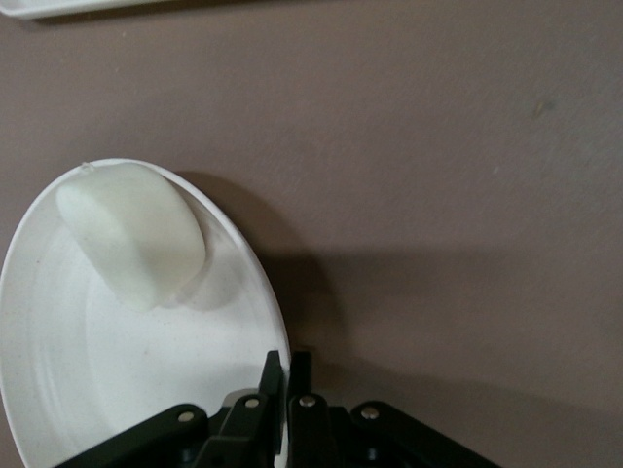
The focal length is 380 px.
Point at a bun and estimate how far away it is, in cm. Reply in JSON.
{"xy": [132, 234], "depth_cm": 13.8}
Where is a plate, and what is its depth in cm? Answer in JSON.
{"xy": [117, 390], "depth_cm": 19.6}
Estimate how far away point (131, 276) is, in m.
0.142
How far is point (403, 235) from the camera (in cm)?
14.9
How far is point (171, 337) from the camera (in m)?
0.181
